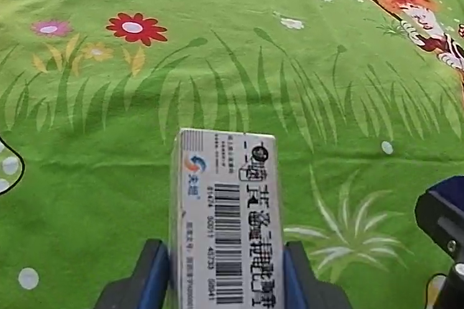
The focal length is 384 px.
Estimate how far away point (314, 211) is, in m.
0.21
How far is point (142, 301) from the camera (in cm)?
8.4
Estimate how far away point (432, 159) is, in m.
0.26
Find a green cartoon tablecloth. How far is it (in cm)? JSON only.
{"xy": [96, 112], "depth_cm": 19.8}
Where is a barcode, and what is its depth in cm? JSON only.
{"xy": [229, 242], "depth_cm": 11.0}
